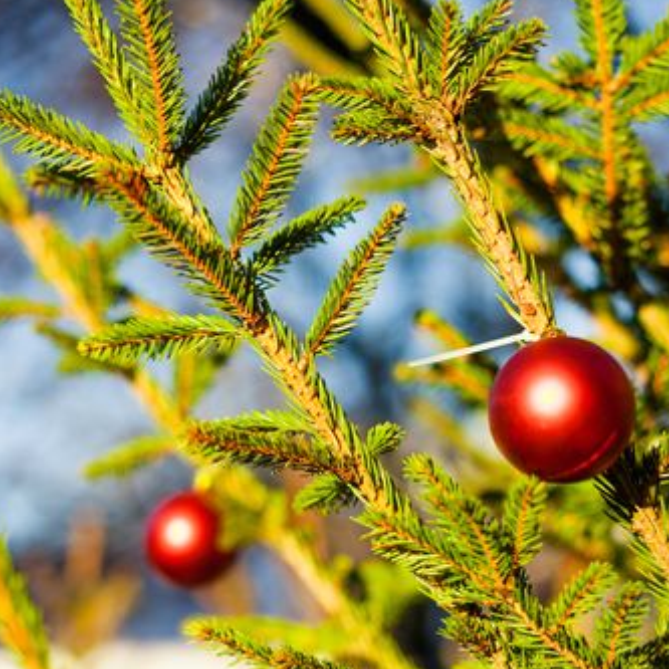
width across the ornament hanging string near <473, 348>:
0.1in.
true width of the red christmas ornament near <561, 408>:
2.4in.
